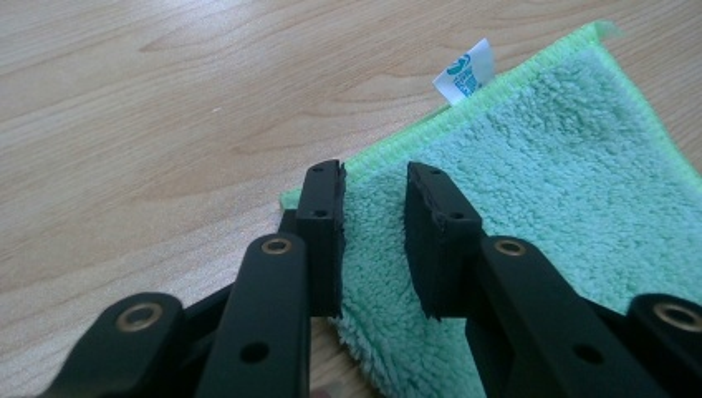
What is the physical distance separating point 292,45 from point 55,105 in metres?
0.08

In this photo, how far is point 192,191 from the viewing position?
0.11m

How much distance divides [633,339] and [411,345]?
0.04 metres

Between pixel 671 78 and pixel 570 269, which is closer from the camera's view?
pixel 570 269

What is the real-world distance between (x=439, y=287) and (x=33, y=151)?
0.13 m

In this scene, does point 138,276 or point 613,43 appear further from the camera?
point 613,43

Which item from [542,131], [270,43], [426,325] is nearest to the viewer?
[426,325]

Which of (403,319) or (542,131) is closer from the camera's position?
(403,319)

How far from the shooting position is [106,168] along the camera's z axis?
110mm

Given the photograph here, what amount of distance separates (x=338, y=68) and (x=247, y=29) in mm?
39

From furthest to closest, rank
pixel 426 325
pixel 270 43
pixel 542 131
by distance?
pixel 270 43
pixel 542 131
pixel 426 325

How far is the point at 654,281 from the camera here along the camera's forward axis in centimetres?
10.1

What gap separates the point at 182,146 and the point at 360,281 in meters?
0.07

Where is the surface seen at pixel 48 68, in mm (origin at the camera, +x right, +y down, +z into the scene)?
(-103, -44, 122)

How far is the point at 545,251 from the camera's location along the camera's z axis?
10.2cm

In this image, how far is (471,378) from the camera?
85 millimetres

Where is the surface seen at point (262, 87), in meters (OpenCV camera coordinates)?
(-0.031, -0.040, 0.128)

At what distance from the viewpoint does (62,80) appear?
0.12m

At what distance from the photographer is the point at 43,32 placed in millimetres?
127

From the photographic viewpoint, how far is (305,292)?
0.200 feet

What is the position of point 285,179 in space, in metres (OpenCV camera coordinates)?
(-0.020, -0.006, 0.115)

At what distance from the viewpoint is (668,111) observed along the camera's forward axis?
0.14 m

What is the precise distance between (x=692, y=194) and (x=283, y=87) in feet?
0.45
